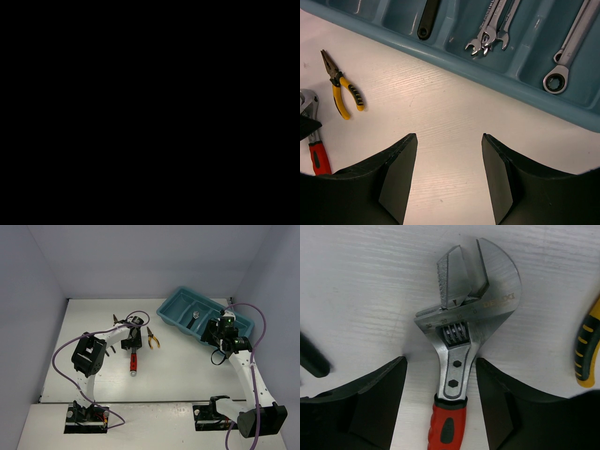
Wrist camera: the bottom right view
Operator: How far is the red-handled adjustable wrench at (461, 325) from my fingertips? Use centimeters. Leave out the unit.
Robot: 4.4
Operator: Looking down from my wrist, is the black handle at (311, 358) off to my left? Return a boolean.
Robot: True
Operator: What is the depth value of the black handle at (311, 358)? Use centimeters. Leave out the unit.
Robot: 14.1
